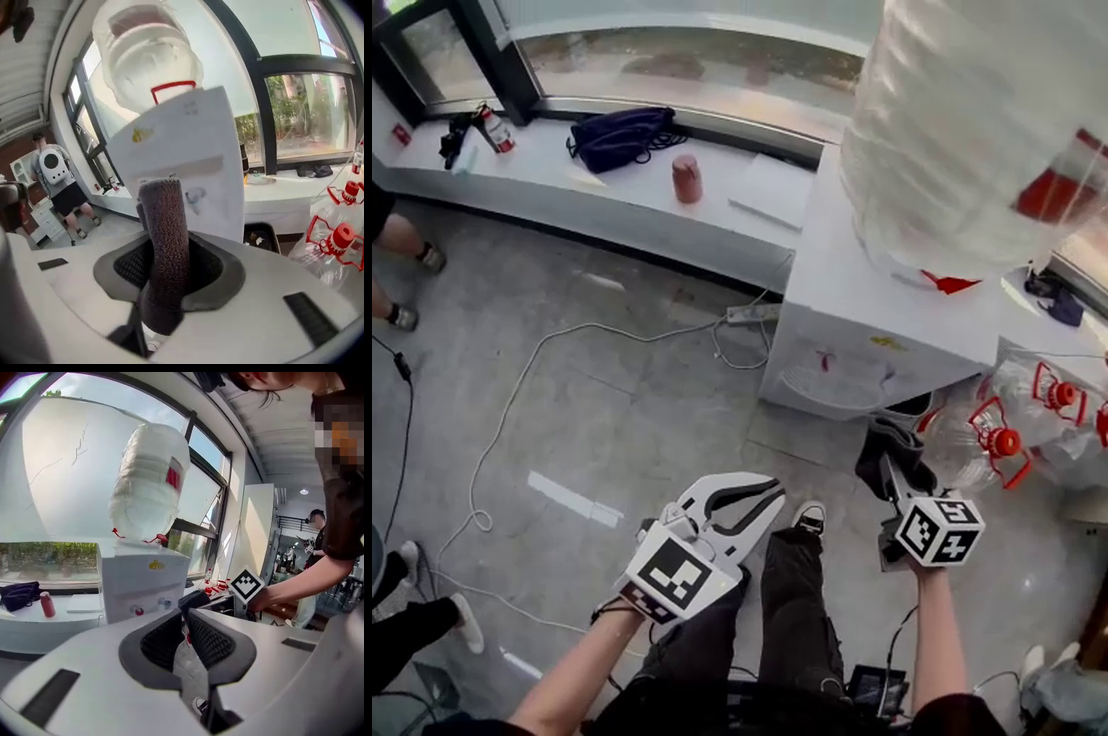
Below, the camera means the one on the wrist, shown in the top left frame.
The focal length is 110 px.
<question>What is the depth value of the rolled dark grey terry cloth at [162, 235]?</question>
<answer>7.2 cm</answer>
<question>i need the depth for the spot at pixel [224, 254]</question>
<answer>6.5 cm</answer>
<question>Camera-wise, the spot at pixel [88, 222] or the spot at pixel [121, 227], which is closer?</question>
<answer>the spot at pixel [121, 227]</answer>
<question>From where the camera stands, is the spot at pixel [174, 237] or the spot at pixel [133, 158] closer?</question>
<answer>the spot at pixel [174, 237]</answer>
